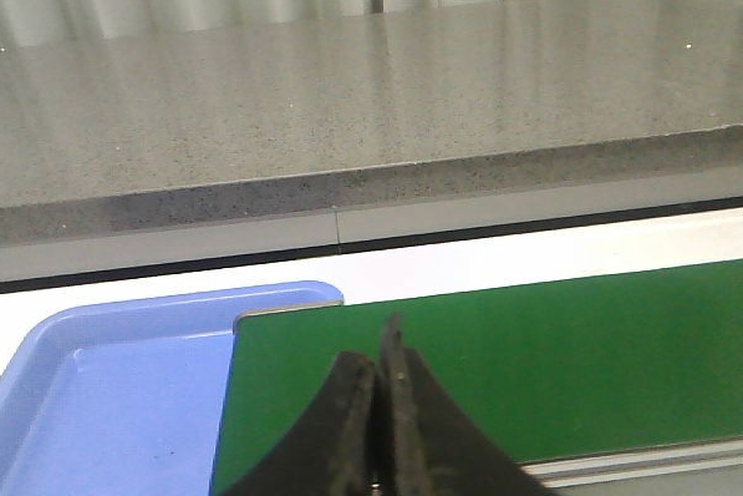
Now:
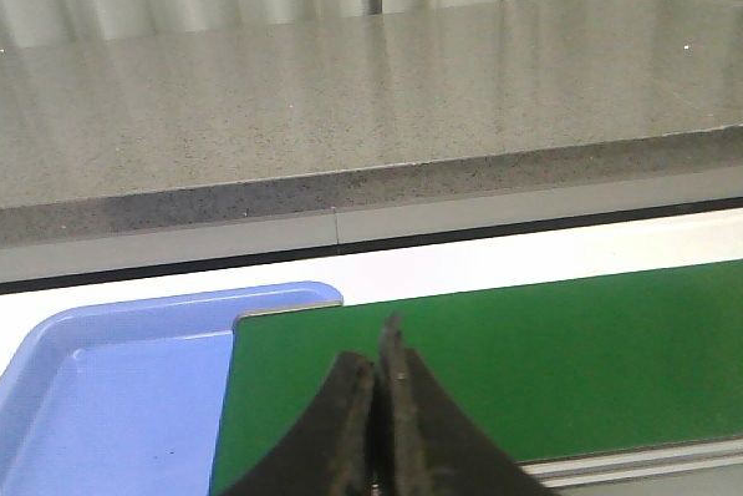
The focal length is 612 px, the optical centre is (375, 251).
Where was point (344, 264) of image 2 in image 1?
[344, 264]
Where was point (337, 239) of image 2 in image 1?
[338, 239]
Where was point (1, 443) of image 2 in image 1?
[1, 442]
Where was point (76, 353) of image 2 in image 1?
[76, 352]
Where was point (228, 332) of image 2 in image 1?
[228, 331]
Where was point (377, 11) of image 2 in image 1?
[378, 10]
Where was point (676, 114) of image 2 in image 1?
[678, 113]
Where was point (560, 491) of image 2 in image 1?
[561, 492]
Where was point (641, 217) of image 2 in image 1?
[642, 217]
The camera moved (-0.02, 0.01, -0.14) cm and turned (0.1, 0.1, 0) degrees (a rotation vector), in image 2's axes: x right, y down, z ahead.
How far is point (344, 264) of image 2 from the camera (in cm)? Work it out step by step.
In image 1: (344, 264)
Lens distortion: small
With the camera's turn undone = (344, 264) rotated by (-0.1, -0.1, 0) degrees = (343, 265)
Disparity in x = 343 − 344 = -1 px, too small to triangulate
Depth ≈ 59.8 cm
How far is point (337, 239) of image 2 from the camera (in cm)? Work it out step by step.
In image 1: (338, 239)
Lens distortion: small
With the camera's turn undone = (338, 239) rotated by (-0.1, -0.1, 0) degrees = (337, 240)
Disparity in y = 240 − 239 = 1 px, too small to triangulate
Depth ≈ 61.1 cm
